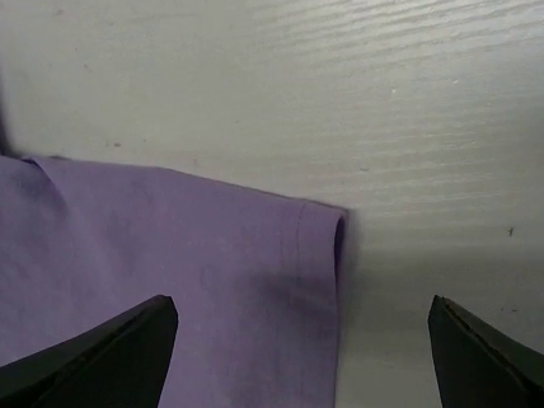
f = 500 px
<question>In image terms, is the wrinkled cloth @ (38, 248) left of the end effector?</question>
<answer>yes</answer>
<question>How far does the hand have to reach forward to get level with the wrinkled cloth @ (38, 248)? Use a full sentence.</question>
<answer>The fingertips would draw even with the wrinkled cloth @ (38, 248) after a forward move of 6.0 cm.</answer>
